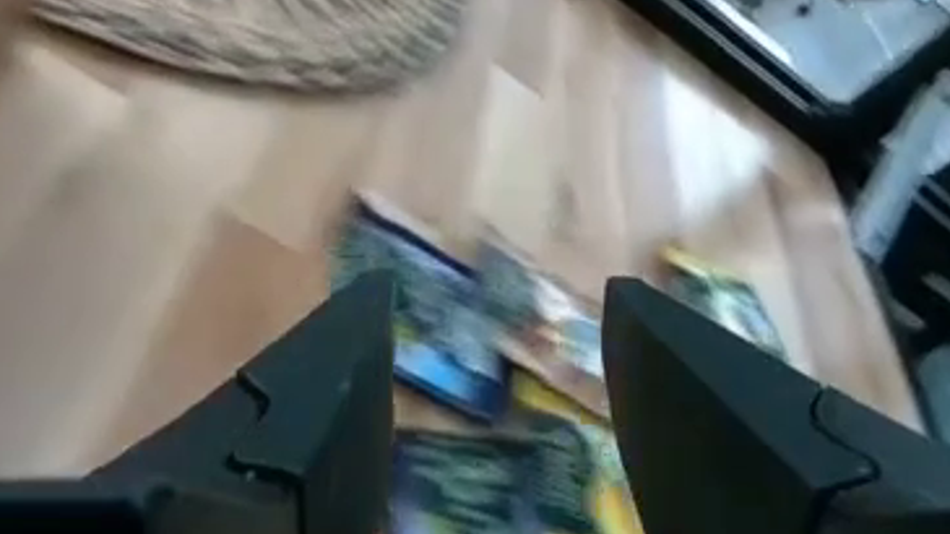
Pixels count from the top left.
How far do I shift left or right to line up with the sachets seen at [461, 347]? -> 3 mm left
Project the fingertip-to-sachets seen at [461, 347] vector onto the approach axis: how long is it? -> 156 mm
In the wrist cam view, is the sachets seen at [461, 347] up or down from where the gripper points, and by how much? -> 100 mm down
